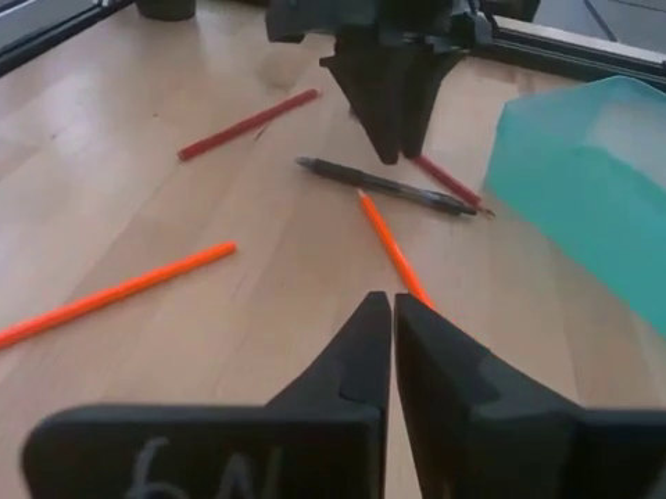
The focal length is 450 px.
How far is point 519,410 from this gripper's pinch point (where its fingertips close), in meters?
0.05

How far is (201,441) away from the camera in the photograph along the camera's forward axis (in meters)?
0.03

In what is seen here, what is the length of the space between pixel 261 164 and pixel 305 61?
20.2 centimetres

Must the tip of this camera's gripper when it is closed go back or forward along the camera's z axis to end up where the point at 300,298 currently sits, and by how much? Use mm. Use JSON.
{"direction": "forward", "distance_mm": 156}

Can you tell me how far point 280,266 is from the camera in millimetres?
281

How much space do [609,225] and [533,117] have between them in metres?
0.10

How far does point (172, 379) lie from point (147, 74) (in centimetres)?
33.0

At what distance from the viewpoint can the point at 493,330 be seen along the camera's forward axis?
267mm

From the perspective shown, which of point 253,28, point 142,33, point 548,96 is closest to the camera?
point 548,96

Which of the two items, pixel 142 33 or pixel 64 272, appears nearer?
pixel 64 272

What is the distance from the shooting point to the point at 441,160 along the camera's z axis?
0.40 metres

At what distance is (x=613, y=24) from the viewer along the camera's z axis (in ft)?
11.21

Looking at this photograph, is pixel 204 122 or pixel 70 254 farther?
pixel 204 122

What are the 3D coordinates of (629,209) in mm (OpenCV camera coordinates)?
(185, -25, 277)

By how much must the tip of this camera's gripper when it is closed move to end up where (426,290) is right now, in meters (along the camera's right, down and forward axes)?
(0.046, 0.007, 0.174)

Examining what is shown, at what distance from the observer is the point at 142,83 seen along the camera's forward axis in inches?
16.48

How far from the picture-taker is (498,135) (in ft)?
1.14

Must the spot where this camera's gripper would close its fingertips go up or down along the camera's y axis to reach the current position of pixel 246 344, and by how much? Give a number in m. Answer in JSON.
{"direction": "down", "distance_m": 0.032}

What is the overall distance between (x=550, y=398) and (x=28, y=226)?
30.7 centimetres

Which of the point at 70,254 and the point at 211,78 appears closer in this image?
the point at 70,254

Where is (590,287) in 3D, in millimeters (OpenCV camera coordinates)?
(177, 26, 305)

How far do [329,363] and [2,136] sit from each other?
375 millimetres

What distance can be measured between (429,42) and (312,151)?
12.6cm

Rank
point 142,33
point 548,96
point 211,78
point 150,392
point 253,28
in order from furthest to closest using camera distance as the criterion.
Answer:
point 253,28, point 142,33, point 211,78, point 548,96, point 150,392

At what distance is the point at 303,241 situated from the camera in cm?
30.0

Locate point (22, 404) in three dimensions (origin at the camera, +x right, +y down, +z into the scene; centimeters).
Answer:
(-13.8, 6.9, 20.2)

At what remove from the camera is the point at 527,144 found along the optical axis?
1.076ft
